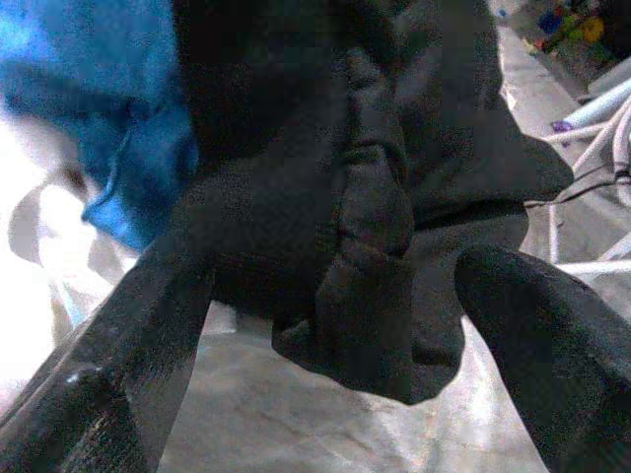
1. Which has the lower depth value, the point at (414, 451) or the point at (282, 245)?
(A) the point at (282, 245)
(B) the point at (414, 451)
(A)
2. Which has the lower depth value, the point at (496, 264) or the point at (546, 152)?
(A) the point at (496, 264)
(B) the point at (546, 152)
(A)
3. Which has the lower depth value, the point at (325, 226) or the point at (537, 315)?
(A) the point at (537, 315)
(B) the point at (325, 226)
(A)
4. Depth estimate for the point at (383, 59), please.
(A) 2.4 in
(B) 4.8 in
(B)
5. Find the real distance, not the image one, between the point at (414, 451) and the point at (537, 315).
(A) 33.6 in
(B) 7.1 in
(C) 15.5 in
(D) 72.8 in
(A)
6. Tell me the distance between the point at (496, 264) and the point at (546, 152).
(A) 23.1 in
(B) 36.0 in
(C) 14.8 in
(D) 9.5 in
(D)
